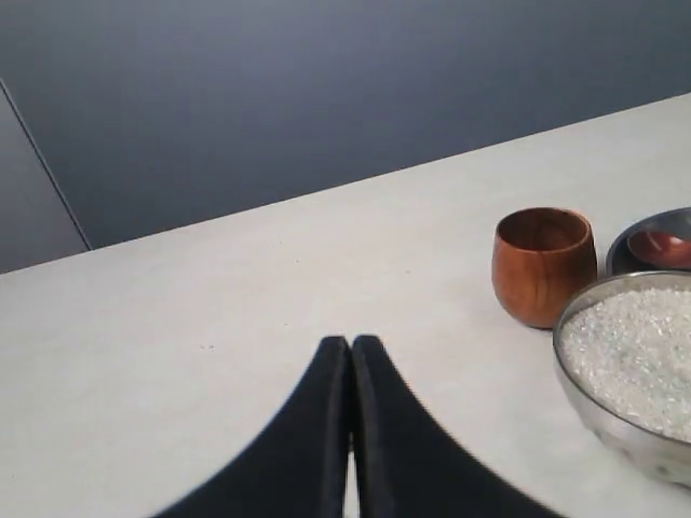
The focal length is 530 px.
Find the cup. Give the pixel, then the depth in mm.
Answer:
(542,263), 372 mm

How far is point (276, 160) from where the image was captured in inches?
38.47

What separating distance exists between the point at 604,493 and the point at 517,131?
2.730 feet

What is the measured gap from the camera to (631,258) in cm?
44.6

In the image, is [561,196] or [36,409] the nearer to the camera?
[36,409]

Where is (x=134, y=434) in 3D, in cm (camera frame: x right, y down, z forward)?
(-15.7, 14.9, 40.1)

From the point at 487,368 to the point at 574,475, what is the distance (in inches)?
3.75

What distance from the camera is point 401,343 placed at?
1.408 feet

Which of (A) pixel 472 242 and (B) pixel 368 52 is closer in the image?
(A) pixel 472 242

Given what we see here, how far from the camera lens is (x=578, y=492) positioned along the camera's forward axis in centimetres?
30.0

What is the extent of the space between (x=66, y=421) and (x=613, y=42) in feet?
3.372

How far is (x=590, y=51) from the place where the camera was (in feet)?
3.207

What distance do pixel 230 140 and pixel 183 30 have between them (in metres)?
0.192

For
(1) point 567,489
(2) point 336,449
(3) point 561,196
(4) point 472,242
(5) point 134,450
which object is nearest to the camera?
(2) point 336,449

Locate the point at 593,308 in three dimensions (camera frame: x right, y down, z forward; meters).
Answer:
(0.161, 0.047, 0.347)

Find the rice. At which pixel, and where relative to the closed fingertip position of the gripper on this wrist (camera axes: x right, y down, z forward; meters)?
[637, 355], offset (0.167, 0.037, 0.189)

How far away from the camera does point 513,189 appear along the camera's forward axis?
615 millimetres

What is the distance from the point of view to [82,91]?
2.901 feet

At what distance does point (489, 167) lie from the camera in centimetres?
67.4
